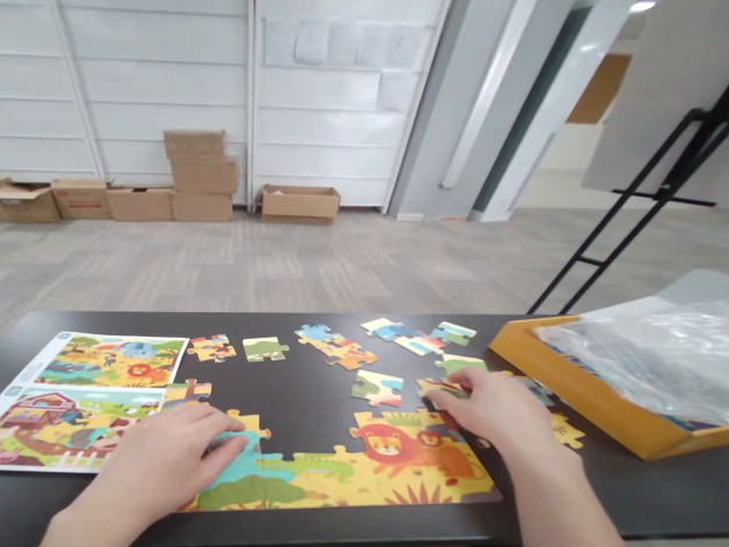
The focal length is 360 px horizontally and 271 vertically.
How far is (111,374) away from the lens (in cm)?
35.3

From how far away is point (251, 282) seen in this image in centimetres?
179.5

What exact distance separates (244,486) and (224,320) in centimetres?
129.9

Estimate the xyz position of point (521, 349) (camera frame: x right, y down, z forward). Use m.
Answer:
(0.199, 0.135, 0.531)

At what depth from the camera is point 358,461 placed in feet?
1.026

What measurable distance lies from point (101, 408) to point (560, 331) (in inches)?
22.76

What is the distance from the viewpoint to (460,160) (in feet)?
9.949

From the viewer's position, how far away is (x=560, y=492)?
27.8cm

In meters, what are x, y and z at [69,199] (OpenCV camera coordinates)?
(-2.046, -0.724, 2.268)

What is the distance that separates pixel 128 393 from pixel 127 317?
50.69 inches

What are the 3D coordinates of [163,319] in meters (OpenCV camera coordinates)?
(-0.861, 0.247, 1.406)

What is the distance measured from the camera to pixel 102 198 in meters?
2.366

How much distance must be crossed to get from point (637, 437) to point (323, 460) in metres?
0.310

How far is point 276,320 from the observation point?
157.0 cm

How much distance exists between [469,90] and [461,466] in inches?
118.35

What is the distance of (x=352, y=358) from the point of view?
473mm

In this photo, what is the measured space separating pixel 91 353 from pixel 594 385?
586 millimetres

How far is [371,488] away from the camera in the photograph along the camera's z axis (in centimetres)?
29.0
